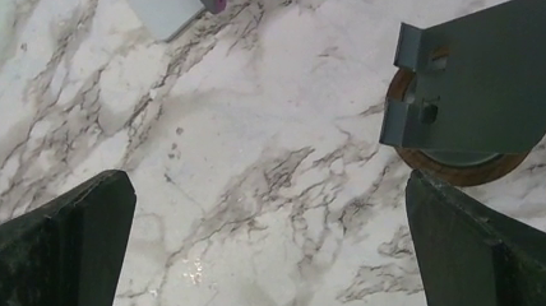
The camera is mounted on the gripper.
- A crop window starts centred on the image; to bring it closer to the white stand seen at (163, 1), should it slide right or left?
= left
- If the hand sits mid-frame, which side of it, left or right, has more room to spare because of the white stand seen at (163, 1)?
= right
